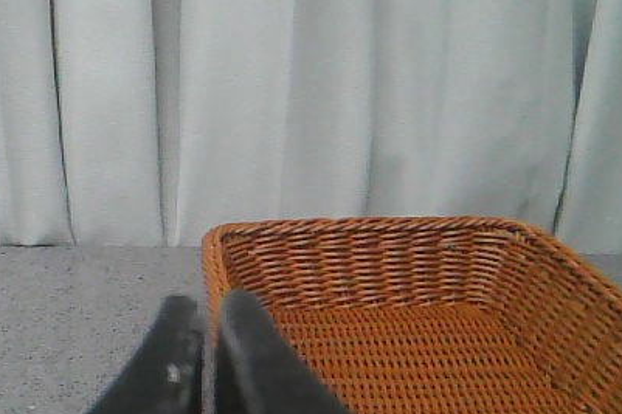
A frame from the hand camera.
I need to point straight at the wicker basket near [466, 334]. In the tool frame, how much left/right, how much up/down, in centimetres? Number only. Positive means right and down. [17.6, 20.9]
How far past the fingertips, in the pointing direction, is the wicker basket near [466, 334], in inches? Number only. 13.3
